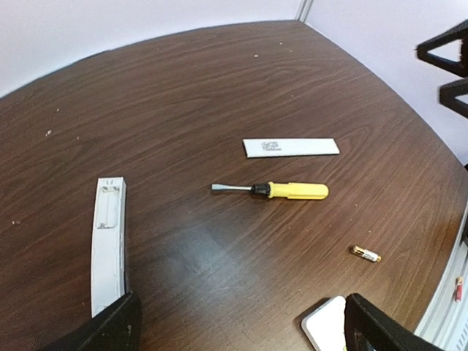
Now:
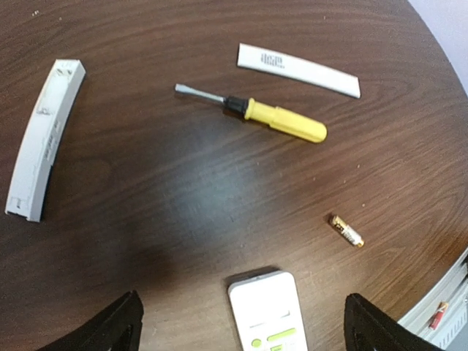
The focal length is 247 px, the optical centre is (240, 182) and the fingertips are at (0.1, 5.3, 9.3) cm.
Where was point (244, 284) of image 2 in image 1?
[311, 316]
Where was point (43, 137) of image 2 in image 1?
[114, 248]
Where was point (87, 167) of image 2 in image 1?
[158, 266]
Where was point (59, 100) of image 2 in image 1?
[116, 214]
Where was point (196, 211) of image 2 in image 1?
[259, 276]
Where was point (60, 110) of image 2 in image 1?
[120, 223]
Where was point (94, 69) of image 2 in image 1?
[133, 183]
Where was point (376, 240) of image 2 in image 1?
[388, 252]
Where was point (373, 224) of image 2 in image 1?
[381, 241]
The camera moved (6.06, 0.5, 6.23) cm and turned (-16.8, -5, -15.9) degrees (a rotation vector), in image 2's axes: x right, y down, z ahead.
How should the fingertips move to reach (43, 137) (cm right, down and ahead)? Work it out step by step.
Same point in image 1: (114, 248)
Lens distortion: too large to triangulate
Estimated depth ≈ 15.9 cm
Right of the camera ≈ -16.5 cm
Down from the camera ≈ -3.7 cm
From the fingertips = (right, down, depth) - fingertips = (-16.5, -3.7, 15.9) - (0.1, 5.3, 9.3) = (-16.6, -9.0, 6.6) cm
Would closing now pinch that exact spot? no
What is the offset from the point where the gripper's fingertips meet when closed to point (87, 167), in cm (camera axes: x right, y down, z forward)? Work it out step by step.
Same point in image 1: (158, 266)
Lens distortion: too large to triangulate
Estimated depth ≈ 18.6 cm
Right of the camera ≈ -13.3 cm
Down from the camera ≈ -1.3 cm
From the fingertips = (right, down, depth) - fingertips = (-13.3, -1.3, 18.6) - (0.1, 5.3, 9.3) = (-13.4, -6.6, 9.3) cm
Would closing now pinch that exact spot? no
